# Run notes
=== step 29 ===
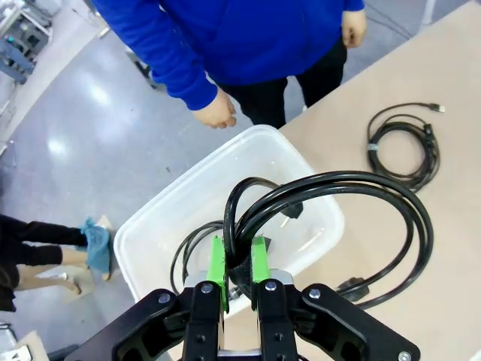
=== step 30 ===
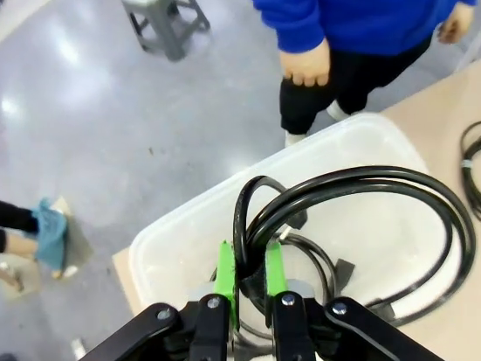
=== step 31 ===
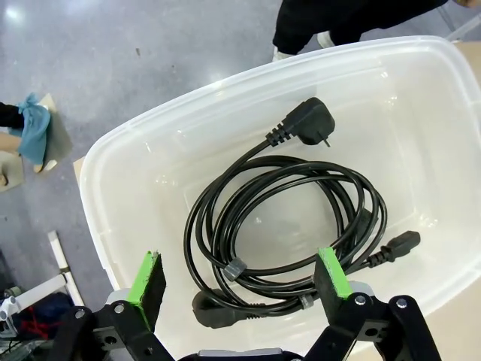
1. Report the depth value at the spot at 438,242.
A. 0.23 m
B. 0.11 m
A
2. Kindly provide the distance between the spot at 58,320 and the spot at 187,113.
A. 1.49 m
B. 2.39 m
A
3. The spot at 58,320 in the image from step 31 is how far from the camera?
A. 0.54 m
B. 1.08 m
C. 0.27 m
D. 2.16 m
B
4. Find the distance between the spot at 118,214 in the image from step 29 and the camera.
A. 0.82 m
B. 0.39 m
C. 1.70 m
C
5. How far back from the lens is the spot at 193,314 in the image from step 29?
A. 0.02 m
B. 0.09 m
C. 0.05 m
B
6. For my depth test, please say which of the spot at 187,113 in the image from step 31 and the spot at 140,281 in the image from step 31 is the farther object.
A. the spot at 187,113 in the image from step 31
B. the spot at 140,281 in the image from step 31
A
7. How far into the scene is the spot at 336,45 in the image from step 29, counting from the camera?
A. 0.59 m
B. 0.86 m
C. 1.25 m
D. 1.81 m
A
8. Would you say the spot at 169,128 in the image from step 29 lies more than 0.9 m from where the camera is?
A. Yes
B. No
A
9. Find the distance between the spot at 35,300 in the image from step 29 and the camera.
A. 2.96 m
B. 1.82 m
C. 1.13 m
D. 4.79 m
B
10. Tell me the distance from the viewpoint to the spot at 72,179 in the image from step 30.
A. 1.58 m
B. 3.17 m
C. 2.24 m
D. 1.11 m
A
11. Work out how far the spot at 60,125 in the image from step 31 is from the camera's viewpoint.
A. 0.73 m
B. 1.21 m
B
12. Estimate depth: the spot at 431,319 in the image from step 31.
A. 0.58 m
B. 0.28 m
B
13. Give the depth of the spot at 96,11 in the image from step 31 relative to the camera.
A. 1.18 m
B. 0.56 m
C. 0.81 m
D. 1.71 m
A
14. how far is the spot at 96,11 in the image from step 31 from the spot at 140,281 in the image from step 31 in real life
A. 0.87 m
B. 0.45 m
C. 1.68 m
C
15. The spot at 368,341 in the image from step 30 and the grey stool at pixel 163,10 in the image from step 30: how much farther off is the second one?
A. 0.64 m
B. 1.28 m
B
